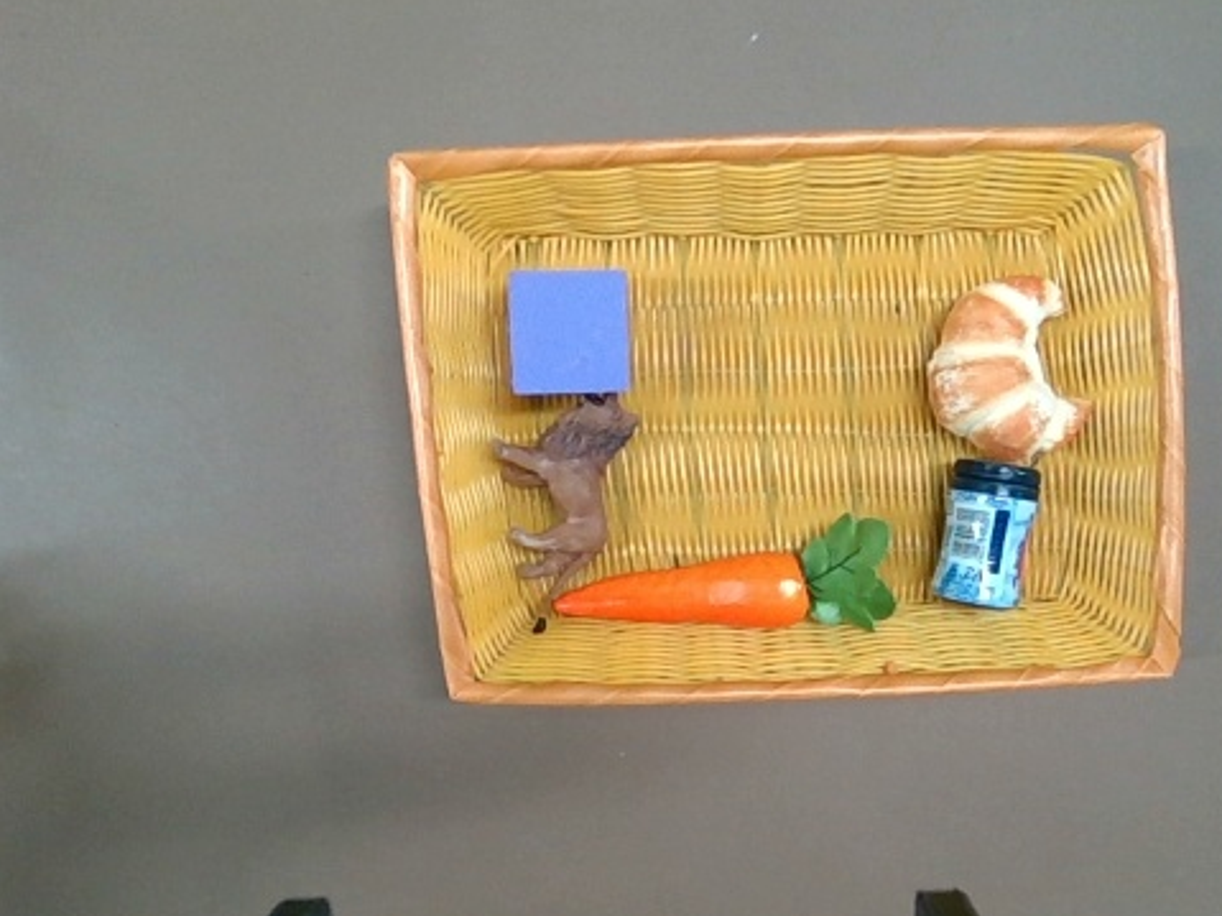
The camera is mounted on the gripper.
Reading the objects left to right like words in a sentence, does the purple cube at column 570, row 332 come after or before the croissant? before
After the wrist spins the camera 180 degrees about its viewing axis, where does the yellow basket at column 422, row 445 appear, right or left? right
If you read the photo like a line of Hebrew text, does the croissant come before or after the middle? before
